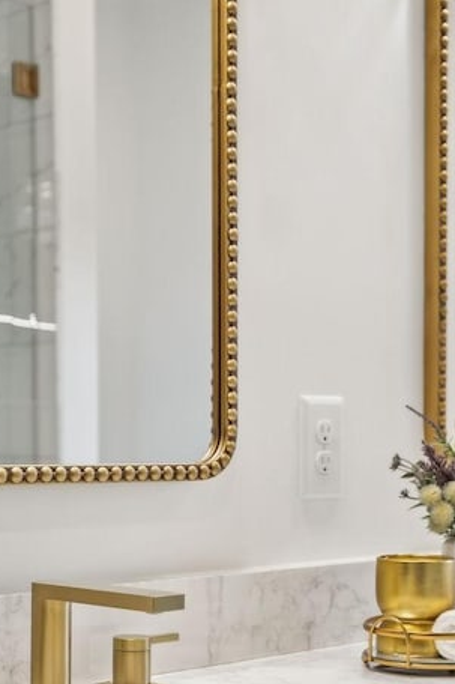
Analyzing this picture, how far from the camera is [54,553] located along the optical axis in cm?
138

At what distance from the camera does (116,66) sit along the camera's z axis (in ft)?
4.85

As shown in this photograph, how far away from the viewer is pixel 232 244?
5.13 ft

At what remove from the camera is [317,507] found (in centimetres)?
167

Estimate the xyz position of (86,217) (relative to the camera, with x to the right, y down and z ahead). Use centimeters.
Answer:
(-15, -13, 145)

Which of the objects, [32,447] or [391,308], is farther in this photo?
[391,308]

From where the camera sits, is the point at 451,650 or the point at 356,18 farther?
the point at 356,18

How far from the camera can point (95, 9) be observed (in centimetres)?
147

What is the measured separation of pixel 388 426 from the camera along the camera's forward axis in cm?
178

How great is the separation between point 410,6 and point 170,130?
1.62 feet

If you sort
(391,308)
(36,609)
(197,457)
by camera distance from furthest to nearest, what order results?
(391,308), (197,457), (36,609)

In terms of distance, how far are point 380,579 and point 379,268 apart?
1.44 feet

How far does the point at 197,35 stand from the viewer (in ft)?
5.10

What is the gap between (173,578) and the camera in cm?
148

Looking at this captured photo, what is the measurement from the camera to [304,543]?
1.65 m

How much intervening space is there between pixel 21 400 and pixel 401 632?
48 centimetres

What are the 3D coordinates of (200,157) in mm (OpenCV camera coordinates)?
(-30, -205, 1551)

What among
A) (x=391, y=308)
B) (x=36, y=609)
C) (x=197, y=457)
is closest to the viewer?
(x=36, y=609)

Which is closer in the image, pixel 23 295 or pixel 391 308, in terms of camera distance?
pixel 23 295

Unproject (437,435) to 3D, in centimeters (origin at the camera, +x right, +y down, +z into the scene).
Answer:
(27, 12, 178)

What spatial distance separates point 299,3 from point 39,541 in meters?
0.74

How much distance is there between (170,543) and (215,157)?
0.43m

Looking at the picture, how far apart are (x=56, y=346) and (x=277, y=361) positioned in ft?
1.05
